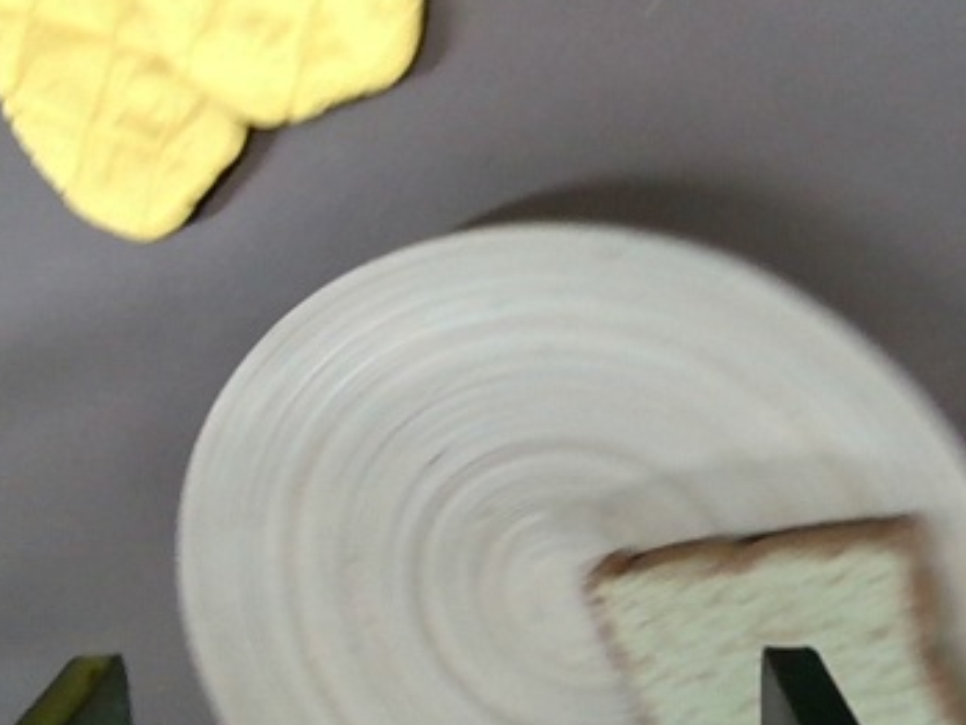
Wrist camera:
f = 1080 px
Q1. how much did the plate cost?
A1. can't tell from the photo

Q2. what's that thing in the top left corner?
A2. a yellow quilted cloth item, maybe an oven mitt

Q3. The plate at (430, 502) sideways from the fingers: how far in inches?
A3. 0.8 inches left

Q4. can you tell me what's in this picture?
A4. a slice of bread sits on a round whitish plate on a grey surface, with a yellow quilted cloth item nearby and the gripper's finger tips at the bottom edge.

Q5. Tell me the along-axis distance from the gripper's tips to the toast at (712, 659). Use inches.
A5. about 7.3 inches

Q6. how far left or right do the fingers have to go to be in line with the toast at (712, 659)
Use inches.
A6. 3.1 inches right

